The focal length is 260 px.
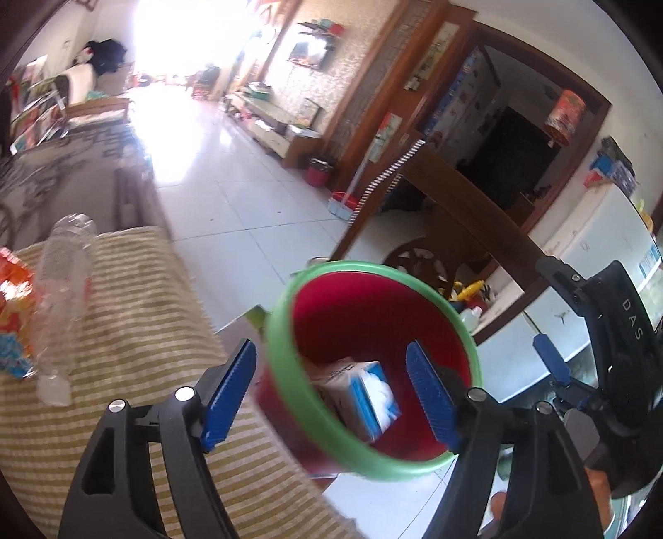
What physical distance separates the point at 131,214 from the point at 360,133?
2.197m

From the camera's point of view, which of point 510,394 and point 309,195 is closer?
point 510,394

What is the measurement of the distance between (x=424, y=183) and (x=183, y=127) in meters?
3.014

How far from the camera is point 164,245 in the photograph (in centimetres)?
25.8

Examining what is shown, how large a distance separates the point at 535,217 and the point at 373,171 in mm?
1372

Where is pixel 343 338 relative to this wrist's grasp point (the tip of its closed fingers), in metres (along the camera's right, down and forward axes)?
(0.017, 0.049, 0.226)

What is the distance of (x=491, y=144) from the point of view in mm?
2777

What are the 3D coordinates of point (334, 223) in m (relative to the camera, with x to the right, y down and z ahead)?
(0.023, -0.449, 2.003)

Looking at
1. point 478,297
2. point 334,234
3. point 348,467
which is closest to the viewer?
point 348,467

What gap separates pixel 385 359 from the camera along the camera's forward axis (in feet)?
1.150

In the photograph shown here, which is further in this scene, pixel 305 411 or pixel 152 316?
pixel 152 316

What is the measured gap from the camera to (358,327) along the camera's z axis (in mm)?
354

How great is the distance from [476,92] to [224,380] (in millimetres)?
3063

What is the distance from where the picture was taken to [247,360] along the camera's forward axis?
9.8 cm

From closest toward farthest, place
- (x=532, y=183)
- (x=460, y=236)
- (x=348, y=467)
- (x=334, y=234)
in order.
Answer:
(x=348, y=467), (x=460, y=236), (x=334, y=234), (x=532, y=183)

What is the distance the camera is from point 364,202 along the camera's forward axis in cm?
52.9

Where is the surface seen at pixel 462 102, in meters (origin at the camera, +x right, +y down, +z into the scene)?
(1.296, -1.756, 1.824)

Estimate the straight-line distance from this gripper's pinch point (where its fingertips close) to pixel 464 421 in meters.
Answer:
0.081

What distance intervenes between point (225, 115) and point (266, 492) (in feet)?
13.507

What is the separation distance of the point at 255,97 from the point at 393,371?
12.318ft

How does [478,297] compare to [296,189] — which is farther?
[296,189]

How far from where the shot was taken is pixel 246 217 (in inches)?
63.11

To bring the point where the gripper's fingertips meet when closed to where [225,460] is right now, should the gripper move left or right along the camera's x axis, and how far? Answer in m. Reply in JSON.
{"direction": "left", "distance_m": 0.079}

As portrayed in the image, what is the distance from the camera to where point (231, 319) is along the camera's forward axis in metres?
1.065

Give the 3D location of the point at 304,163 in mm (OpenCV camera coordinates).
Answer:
(-282, -1210, 2474)

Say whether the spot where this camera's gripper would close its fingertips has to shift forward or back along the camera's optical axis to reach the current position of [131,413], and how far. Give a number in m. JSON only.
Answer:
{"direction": "back", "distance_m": 0.076}

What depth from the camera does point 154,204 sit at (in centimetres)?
29.9
